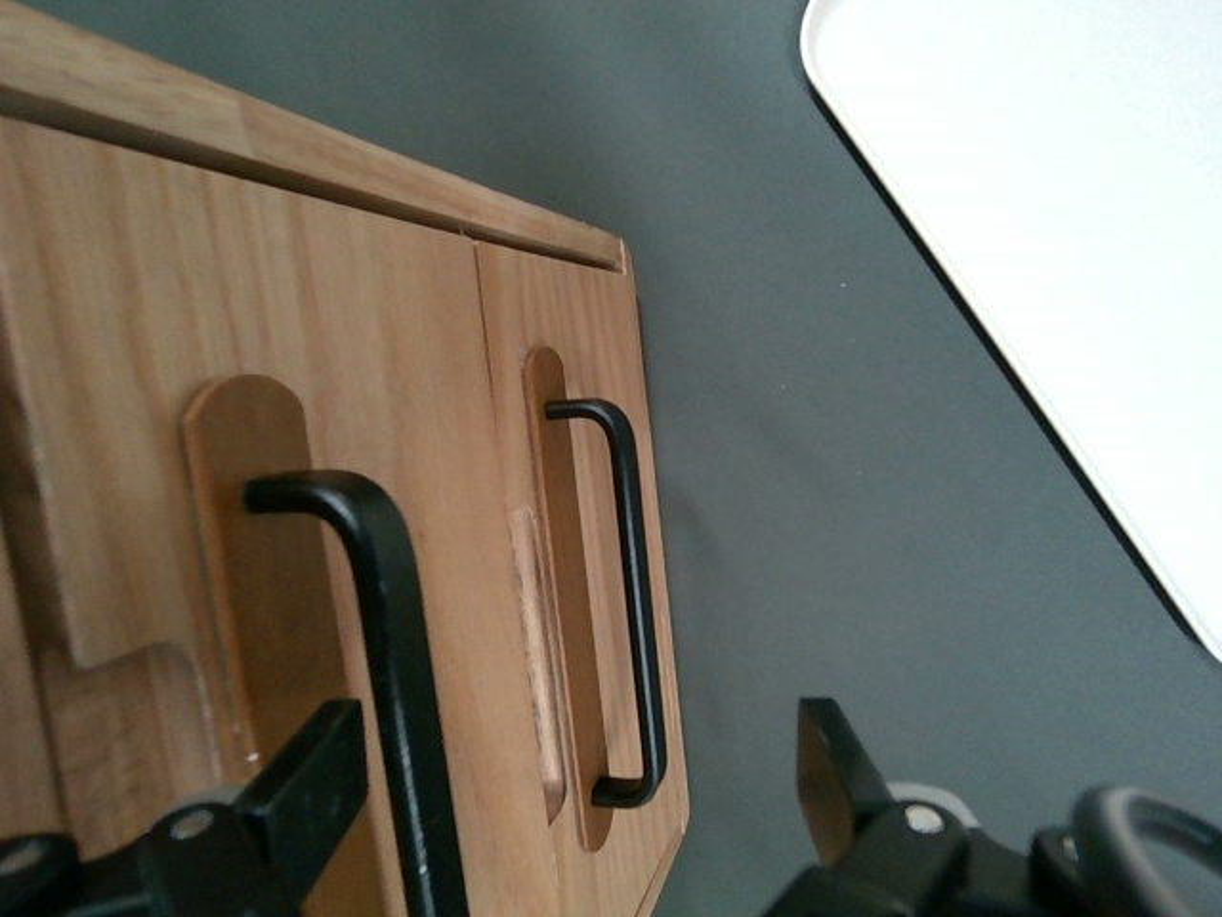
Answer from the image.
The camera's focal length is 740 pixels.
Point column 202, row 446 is 28.6 cm above the table.
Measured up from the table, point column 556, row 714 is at 15.6 cm.
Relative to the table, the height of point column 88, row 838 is 32.0 cm.
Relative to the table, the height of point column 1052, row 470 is 0.0 cm.
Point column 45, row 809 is 32.4 cm above the table.
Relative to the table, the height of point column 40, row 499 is 31.6 cm.
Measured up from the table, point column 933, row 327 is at 0.0 cm.
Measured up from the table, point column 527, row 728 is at 17.8 cm.
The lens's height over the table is 39.1 cm.
